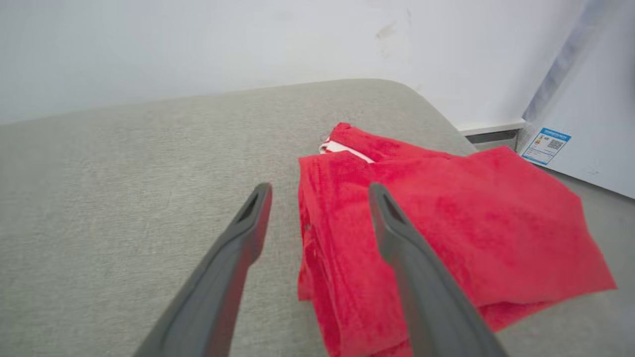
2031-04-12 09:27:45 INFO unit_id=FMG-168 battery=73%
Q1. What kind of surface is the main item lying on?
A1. A flat greyish-beige surface

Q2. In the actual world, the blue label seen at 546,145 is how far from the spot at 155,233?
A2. About 0.861 m

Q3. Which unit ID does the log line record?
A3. The log line records the unit ID FMG-168.

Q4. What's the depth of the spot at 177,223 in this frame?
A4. About 0.193 m

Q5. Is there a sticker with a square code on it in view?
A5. Yes, on the right

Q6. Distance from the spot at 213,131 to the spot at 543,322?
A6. About 0.339 m

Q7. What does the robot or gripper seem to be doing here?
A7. It seems to be reaching for a piece of cloth, perhaps to pick it up or fold it.

